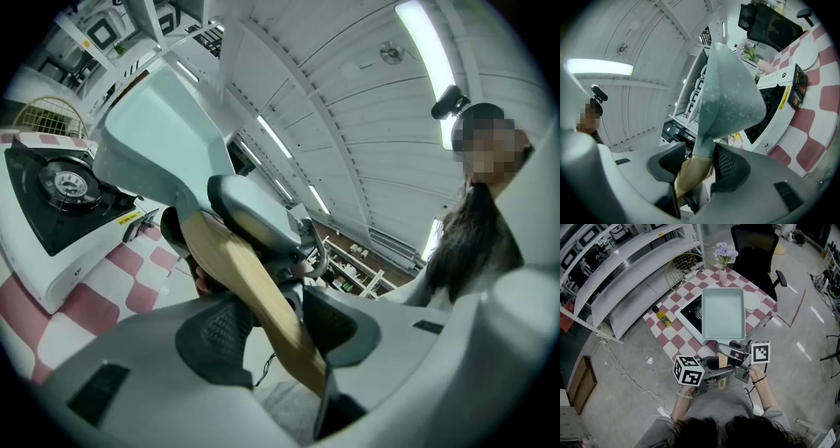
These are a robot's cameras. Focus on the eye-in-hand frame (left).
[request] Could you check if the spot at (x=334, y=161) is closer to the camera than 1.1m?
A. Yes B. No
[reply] B.
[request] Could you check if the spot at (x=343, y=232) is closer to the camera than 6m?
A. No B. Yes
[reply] B.
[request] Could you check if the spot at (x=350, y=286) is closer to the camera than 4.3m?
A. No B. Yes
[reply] B.
